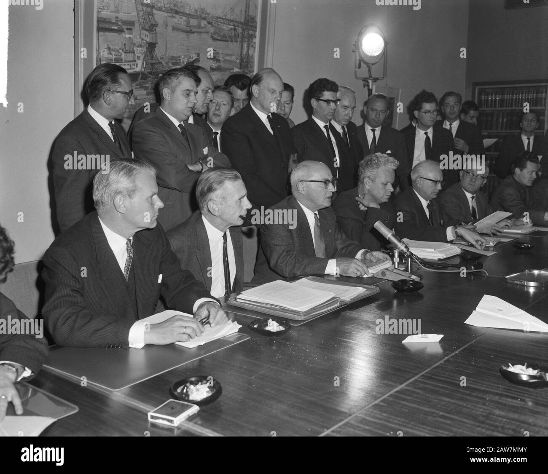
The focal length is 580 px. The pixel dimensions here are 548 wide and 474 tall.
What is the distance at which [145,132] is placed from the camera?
3.58 metres

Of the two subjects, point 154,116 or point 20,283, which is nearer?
point 20,283

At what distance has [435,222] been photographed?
466cm

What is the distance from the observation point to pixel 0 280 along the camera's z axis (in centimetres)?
182

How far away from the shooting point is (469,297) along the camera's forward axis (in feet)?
8.45

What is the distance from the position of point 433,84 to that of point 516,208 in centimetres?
344

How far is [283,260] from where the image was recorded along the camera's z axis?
321 cm

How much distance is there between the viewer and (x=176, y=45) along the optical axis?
14.9 ft

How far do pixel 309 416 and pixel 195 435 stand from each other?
0.94 ft

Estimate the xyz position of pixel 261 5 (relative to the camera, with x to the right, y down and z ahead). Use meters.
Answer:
(-0.11, -2.19, 5.44)

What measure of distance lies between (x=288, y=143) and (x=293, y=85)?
1.86 m

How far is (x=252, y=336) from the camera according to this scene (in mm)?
2031

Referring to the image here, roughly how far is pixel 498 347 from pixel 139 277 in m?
1.41

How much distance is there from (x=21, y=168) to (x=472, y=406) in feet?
10.3

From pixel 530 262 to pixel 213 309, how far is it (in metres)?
2.13

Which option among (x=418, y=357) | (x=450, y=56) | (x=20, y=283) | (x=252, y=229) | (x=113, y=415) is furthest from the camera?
(x=450, y=56)

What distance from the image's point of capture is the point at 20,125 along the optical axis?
3.61 meters

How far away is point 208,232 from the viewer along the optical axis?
297cm

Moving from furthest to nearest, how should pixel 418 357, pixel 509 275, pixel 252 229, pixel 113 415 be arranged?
1. pixel 252 229
2. pixel 509 275
3. pixel 418 357
4. pixel 113 415

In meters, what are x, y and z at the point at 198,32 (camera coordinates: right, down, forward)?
(-0.62, -1.69, 4.74)

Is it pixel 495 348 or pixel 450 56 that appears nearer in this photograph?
pixel 495 348

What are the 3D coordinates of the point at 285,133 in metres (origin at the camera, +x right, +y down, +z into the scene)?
(0.09, -0.78, 4.37)

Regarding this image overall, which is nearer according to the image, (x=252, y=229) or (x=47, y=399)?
(x=47, y=399)
